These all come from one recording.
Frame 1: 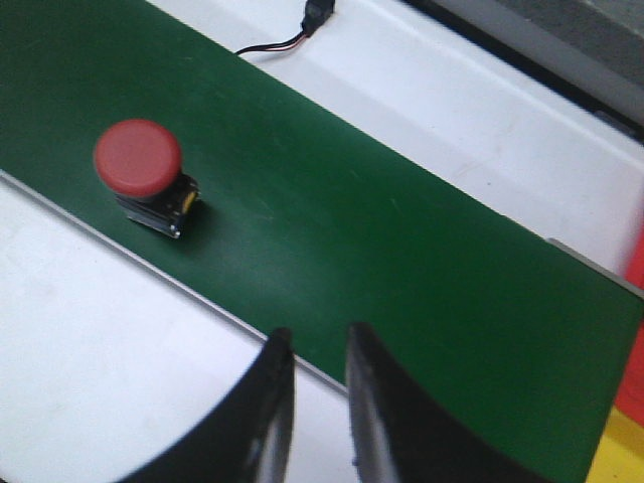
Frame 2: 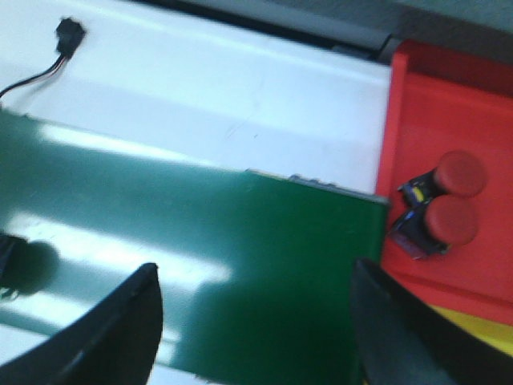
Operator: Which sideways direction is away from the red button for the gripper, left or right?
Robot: Left.
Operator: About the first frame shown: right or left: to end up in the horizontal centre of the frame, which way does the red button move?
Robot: Right.
